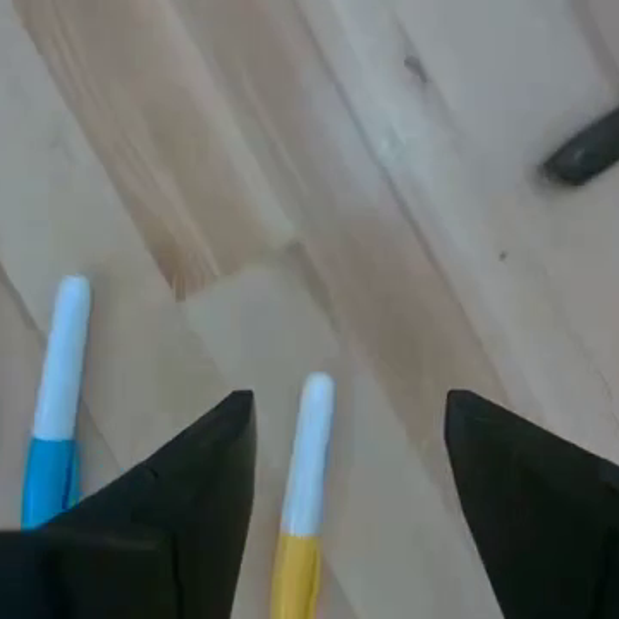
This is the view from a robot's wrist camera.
The black-capped marker at pixel (602, 143) lies ahead of the gripper tips, along the gripper axis, by 3in.
The off-center distance of the black-capped marker at pixel (602, 143) from the gripper centerline is 3in right.
Going by the hand-eye camera, the hand must shift toward the blue-capped marker at pixel (52, 454) down.
